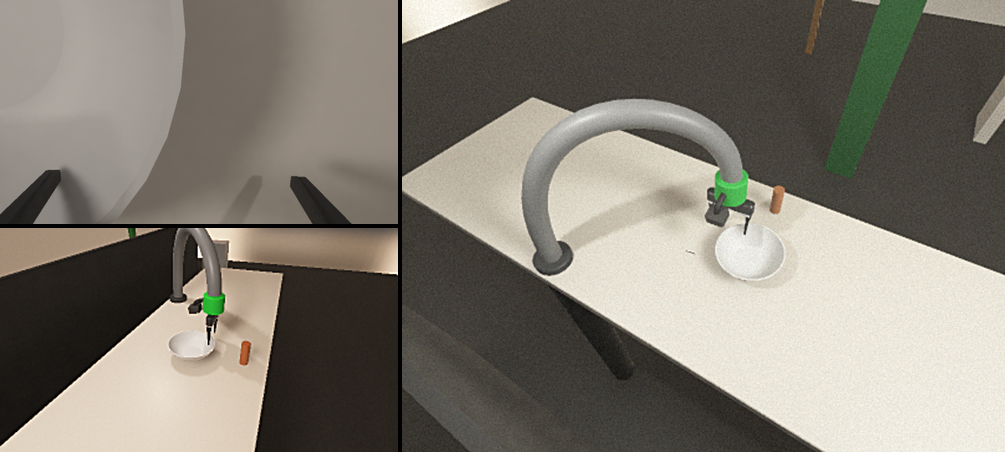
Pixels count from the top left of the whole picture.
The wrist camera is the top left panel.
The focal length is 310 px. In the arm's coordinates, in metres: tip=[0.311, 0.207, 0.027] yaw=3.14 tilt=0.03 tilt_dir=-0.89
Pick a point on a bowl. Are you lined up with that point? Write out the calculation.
Bowl: at (52, 60)
Going straight down, the gripper lands at: (175, 148)
Gap right in the image ≈ -0.049 m
Gap up in the image ≈ 0.038 m
Image right, in the arm's axes = (cos(yaw), sin(yaw)) = (cos(3.14), sin(3.14)) = (-1.000, 0.002)
Image up, in the arm's axes = (-sin(yaw), cos(yaw)) = (-0.002, -1.000)
Move = gap right × image right + gap up × image up = -0.049 × (-1.000, 0.002) + 0.038 × (-0.002, -1.000) = (0.049, -0.038) m
Target = tip + move = (0.311, 0.207) + (0.049, -0.038) = (0.360, 0.169) m
Length of the move = √(0.049² + (-0.038)²) = 0.062 m
Lined up (within 0.02 m)? 0.062 ≥ 0.02, so no
